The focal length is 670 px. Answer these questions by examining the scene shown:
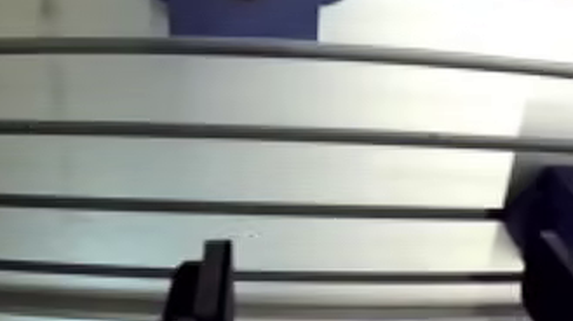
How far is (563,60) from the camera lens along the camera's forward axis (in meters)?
0.37

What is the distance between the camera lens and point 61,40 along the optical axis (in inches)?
13.96

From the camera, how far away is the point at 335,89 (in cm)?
37.1

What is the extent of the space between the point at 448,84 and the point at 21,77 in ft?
0.80

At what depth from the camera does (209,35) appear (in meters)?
0.33

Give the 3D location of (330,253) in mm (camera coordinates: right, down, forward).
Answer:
(27, 59, 419)

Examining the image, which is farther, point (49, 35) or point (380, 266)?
point (380, 266)

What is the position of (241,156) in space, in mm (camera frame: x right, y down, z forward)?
(-26, -3, 386)

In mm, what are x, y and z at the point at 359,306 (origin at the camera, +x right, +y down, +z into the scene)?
(49, 97, 441)

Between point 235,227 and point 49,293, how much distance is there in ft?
0.45

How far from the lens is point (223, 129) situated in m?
0.38

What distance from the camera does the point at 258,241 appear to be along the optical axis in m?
0.41

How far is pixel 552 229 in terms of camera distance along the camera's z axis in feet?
1.26

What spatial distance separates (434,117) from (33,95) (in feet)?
0.76

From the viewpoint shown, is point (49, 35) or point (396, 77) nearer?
point (49, 35)

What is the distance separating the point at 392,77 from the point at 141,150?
149 mm

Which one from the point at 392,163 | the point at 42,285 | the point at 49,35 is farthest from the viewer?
the point at 42,285

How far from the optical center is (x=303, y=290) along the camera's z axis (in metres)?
0.43

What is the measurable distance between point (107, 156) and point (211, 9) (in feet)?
0.38

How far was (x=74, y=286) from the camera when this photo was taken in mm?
422

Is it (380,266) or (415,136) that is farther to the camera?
(380,266)

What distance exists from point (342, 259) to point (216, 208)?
0.282 ft

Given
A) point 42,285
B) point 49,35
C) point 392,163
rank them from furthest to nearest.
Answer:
point 42,285, point 392,163, point 49,35
